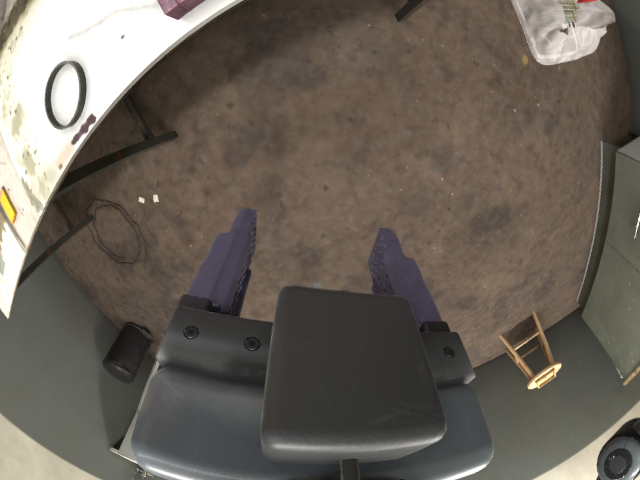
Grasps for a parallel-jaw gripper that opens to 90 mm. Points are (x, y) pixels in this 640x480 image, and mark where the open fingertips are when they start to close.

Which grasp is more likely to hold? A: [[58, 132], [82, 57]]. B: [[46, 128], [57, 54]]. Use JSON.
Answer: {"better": "A", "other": "slips"}

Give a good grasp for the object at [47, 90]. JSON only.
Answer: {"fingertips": [[66, 134], [69, 54]]}

